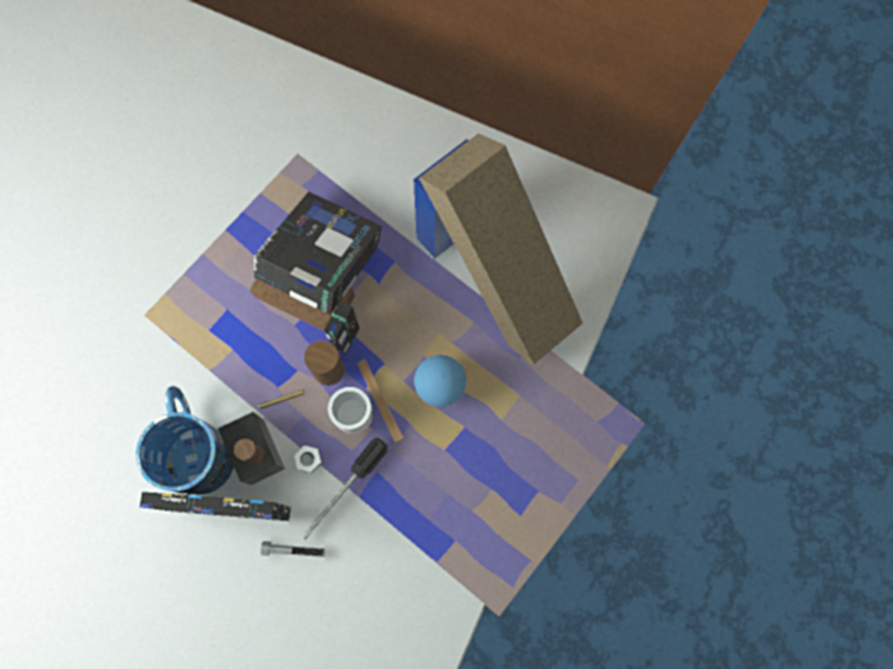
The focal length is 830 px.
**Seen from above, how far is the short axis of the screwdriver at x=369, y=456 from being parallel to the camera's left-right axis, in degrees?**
35°

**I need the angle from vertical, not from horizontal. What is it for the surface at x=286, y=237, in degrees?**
67°

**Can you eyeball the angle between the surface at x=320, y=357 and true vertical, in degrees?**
90°

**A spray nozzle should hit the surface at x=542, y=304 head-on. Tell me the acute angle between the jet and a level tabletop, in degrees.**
40°

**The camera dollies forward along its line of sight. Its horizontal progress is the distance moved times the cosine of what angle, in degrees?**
76°

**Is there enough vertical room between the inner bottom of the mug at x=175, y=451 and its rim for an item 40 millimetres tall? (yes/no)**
yes

